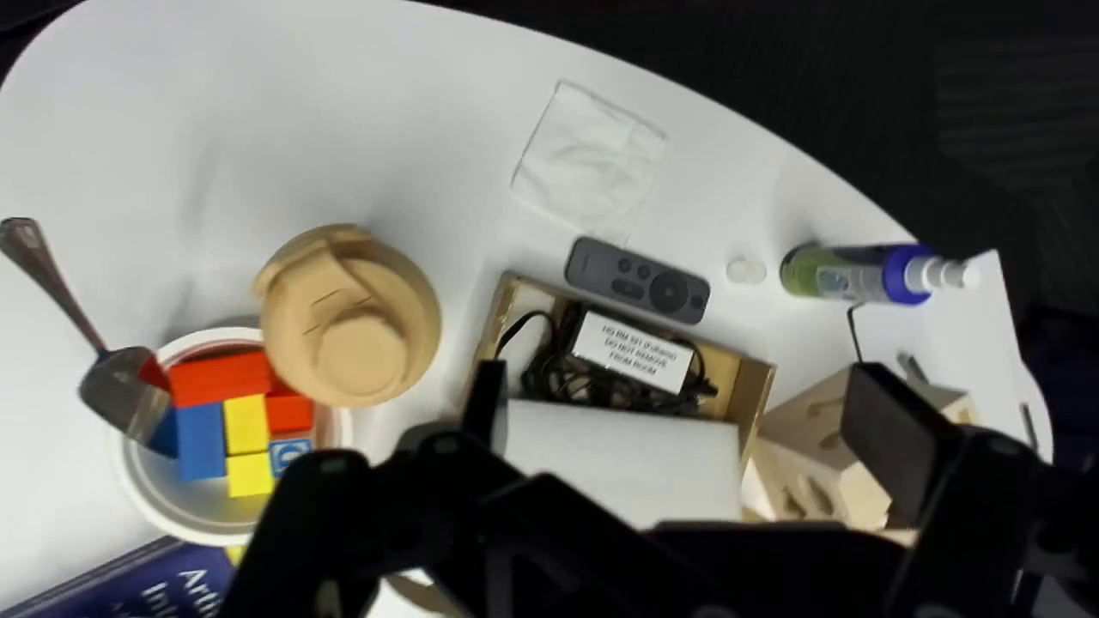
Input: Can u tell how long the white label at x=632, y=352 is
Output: 10.1 cm
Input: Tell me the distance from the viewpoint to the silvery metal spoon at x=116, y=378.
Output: 42.1 cm
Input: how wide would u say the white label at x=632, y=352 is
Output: 4.0 cm
